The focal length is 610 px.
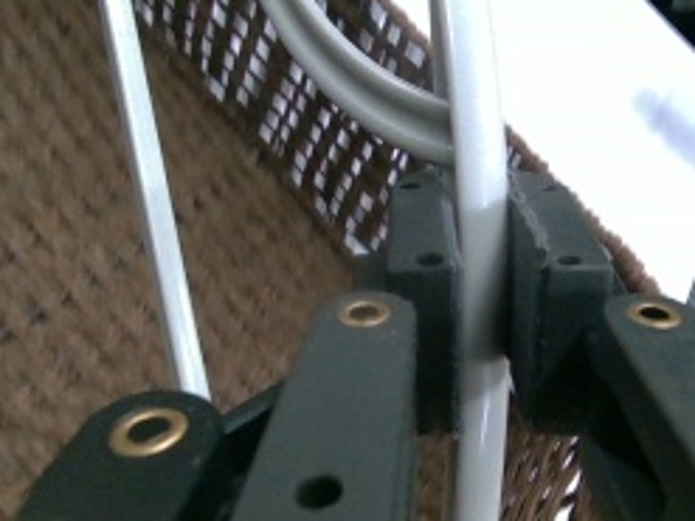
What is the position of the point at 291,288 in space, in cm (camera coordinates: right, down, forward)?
(-2.4, 1.3, 28.0)

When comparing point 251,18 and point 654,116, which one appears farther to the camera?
point 654,116

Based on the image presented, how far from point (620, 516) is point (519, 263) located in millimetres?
40

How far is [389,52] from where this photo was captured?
0.24 m

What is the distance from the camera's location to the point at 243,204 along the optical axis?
0.29 meters

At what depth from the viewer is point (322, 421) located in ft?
0.20

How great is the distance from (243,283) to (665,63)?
0.55 m

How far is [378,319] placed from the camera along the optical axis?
78 mm

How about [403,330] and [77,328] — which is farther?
[77,328]

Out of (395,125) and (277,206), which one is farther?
(277,206)

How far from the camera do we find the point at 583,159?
433mm

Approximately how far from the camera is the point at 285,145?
305 millimetres

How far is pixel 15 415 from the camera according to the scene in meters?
0.22

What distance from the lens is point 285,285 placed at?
27.9 cm

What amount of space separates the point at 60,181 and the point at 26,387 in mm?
86

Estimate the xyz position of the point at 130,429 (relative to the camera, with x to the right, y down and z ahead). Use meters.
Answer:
(-0.022, 0.018, 0.066)

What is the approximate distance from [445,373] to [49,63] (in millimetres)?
266

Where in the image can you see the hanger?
[479,142]
